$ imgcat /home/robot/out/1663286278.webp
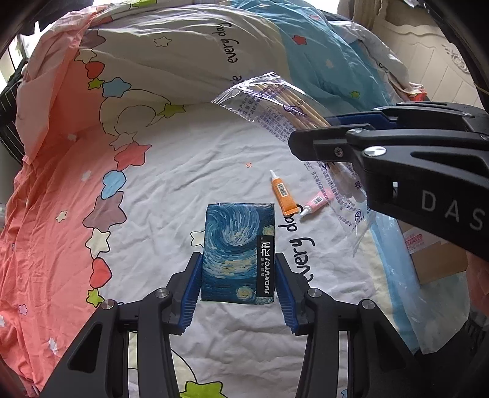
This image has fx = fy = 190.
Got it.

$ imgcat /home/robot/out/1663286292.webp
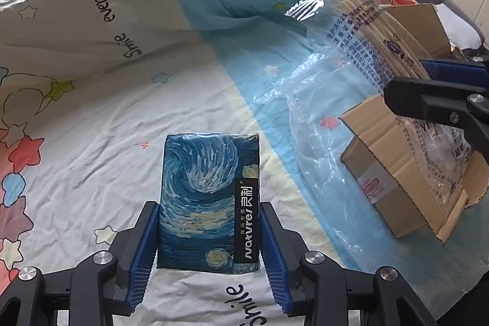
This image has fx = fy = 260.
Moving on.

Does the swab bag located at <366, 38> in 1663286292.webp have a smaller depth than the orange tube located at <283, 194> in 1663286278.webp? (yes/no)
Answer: yes
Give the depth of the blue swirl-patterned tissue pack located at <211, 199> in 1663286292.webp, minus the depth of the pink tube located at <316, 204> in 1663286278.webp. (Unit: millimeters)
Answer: -155
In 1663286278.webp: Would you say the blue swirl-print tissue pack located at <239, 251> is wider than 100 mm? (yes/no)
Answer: no
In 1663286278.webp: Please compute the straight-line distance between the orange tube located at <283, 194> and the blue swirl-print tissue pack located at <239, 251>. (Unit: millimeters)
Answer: 179
